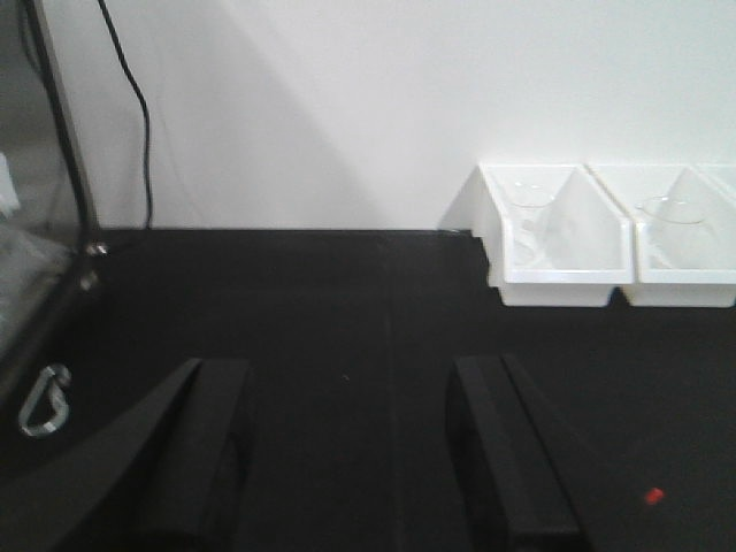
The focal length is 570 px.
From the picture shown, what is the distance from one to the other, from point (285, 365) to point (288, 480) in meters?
0.150

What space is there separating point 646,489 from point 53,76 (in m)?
0.731

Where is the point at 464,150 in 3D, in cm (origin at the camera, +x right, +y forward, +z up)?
(16.1, 84.1, 14.9)

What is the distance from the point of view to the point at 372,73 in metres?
0.782

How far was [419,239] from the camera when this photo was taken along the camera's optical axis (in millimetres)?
877

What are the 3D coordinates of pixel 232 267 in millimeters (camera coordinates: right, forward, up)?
(-174, 808, -24)

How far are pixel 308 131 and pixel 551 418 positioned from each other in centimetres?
76.1

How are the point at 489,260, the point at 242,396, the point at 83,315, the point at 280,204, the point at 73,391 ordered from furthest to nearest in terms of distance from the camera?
the point at 280,204 > the point at 489,260 > the point at 83,315 > the point at 73,391 > the point at 242,396

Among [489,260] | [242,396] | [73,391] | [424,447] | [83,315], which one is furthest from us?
[489,260]

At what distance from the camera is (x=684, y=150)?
844mm

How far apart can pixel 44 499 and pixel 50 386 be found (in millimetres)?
610

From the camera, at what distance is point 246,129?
82.3 centimetres

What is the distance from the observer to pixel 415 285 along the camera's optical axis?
769 mm

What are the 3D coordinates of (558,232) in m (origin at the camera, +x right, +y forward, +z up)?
(0.302, 0.846, 0.026)

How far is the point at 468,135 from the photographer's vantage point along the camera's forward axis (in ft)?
2.719

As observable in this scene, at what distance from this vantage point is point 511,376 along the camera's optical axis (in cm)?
11.1

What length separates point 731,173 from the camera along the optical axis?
846 mm

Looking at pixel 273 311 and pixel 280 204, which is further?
pixel 280 204

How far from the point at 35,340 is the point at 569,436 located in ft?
2.065

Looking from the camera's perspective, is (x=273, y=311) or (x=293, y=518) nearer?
(x=293, y=518)

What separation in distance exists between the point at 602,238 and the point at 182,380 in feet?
2.357

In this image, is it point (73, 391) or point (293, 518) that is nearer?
point (293, 518)

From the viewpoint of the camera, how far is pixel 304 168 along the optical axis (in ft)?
2.802
